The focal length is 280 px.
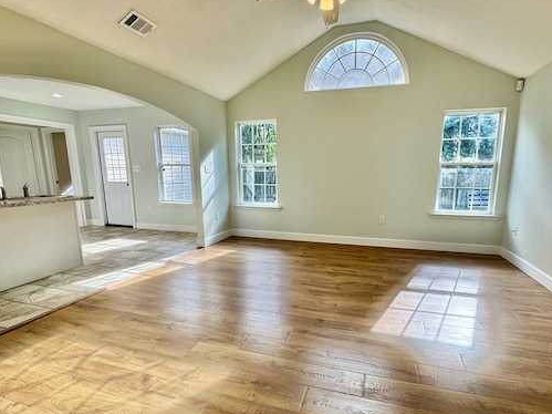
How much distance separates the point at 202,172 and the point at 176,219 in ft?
5.91

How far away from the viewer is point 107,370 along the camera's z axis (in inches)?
74.0

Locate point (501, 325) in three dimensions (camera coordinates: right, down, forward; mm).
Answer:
(1868, 983, 2127)

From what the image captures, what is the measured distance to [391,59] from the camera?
4134mm

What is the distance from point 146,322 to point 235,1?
126 inches

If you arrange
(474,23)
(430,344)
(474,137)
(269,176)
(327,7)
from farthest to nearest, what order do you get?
(269,176) > (474,137) > (474,23) > (327,7) > (430,344)

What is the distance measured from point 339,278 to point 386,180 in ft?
6.35

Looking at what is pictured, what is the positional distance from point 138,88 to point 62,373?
9.64 feet

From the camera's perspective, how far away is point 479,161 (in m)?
3.86

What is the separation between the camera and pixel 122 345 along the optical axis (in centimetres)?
213

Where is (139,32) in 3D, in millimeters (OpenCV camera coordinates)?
(-1314, -1705, 2921)

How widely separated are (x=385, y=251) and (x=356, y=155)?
159cm

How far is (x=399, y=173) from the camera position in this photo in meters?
4.22

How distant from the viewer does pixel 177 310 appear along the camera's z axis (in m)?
2.62

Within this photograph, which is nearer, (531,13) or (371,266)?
(531,13)

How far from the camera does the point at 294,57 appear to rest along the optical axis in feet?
15.2

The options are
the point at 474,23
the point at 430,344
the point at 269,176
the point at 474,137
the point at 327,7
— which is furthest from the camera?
the point at 269,176

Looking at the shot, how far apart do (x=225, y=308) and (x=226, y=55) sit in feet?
10.4

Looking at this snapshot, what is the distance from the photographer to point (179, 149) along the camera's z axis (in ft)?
19.2

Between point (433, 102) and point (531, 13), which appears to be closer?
point (531, 13)

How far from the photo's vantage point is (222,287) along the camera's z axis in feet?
10.2

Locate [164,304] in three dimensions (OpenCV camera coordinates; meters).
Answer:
(-1.05, 0.94, 2.74)

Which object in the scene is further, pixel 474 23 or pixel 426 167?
pixel 426 167
